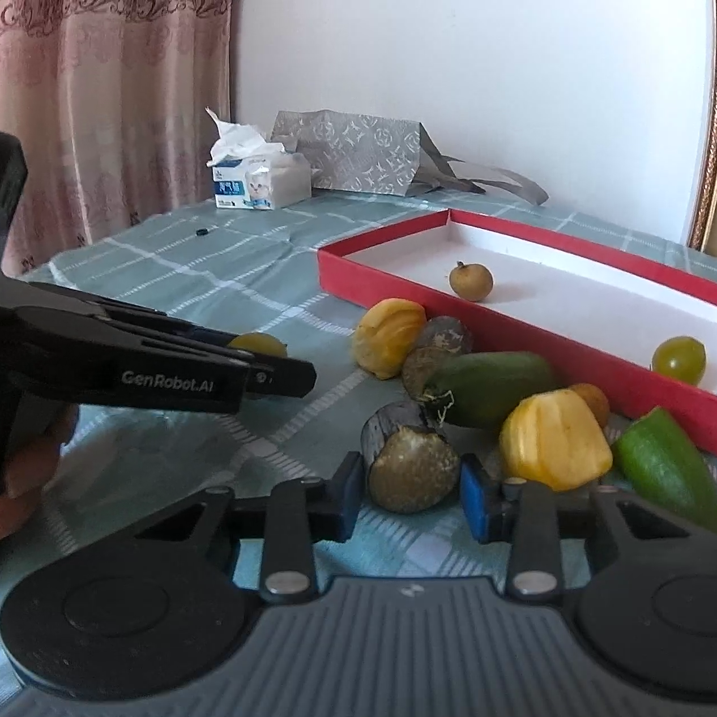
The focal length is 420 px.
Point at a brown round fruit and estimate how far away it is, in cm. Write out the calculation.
Location: (469, 280)
Edges: (449, 279), (492, 285)
Size in the image = √((492 − 449)² + (285 − 279)²) = 43 px
True size ≈ 3.2 cm
Depth = focal length × true size / size in the image = 420 × 3.2 / 43 = 31.3 cm
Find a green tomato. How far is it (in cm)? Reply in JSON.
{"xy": [679, 359], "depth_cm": 20.7}
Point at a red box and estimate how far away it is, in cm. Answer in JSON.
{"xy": [579, 302], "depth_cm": 31.8}
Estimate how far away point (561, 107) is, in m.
0.662
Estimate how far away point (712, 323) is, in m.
0.296
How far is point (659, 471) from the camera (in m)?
0.147
